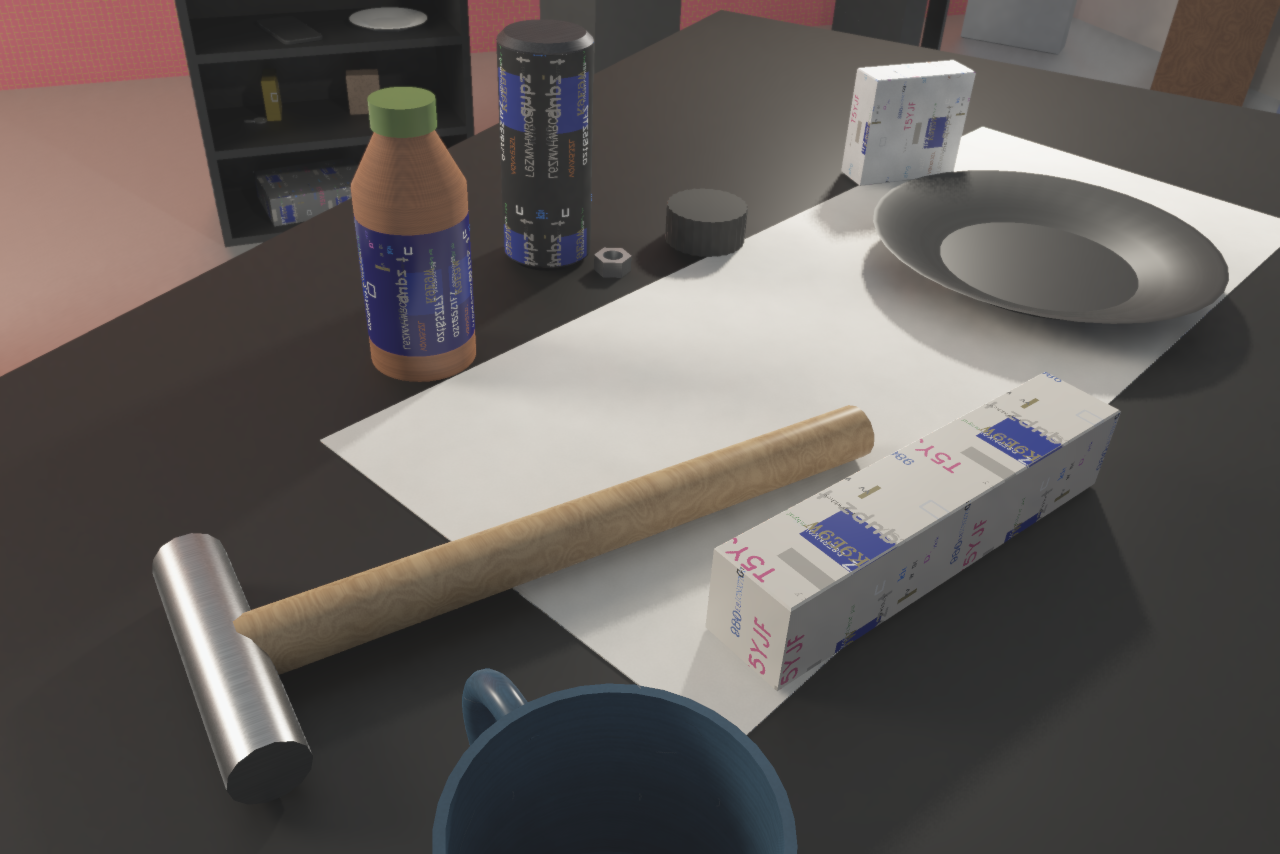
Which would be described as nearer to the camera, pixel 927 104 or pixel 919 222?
pixel 919 222

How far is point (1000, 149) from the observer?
2.752ft

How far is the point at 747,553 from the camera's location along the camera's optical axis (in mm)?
388

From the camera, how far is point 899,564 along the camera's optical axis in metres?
0.404

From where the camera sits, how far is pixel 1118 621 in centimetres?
42.8

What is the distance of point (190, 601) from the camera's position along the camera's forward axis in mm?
381

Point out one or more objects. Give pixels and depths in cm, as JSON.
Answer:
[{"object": "mug", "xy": [606, 777], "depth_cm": 31.1}, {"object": "hammer", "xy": [435, 585], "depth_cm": 39.8}]

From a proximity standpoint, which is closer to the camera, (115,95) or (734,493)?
(734,493)

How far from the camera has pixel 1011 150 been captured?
32.99 inches

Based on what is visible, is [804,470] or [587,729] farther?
[804,470]

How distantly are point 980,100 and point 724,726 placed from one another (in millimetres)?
793

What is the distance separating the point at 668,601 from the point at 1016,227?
424 millimetres

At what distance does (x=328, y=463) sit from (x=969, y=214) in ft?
1.497

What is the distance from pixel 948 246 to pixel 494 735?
0.510 m

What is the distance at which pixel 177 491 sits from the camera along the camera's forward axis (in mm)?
469

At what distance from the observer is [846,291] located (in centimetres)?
64.0

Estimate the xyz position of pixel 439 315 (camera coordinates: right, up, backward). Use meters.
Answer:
(-0.098, 0.054, -0.527)

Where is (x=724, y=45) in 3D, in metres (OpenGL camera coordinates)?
(0.081, 0.365, -1.033)
